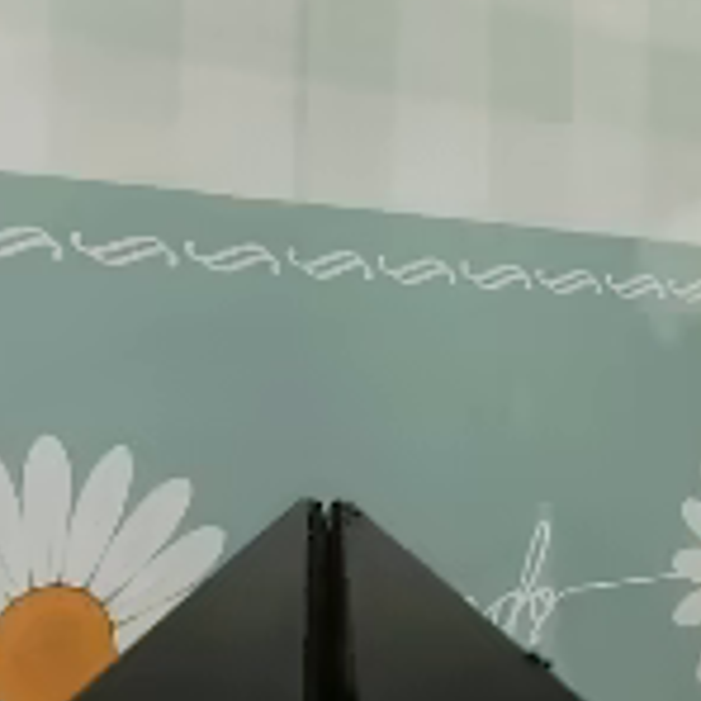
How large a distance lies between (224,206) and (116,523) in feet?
0.326

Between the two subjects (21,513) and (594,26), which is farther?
(594,26)

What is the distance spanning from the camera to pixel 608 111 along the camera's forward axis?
1.408 ft

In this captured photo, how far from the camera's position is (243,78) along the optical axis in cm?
34.6

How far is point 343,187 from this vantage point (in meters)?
0.366

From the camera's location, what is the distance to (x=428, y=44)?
38.4 centimetres

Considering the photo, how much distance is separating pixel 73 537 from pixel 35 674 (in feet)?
0.126

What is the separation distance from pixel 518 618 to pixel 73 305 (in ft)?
0.643

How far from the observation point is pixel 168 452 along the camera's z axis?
33.3 cm

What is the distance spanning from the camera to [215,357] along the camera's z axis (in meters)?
0.341

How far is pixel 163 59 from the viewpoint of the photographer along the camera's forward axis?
33.2cm

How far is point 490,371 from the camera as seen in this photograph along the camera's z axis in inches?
15.72

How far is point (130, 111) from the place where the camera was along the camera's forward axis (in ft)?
1.072

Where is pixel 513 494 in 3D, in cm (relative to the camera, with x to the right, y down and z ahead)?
(5.8, 5.2, 40.5)

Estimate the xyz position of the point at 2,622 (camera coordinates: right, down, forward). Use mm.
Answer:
(-94, 74, 306)

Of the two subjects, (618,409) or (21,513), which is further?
(618,409)

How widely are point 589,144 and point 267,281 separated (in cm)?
14.7

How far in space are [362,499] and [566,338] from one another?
10.5 cm

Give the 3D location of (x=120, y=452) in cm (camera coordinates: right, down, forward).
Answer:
(-6.6, 2.9, 32.5)

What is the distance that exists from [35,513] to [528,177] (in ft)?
0.682
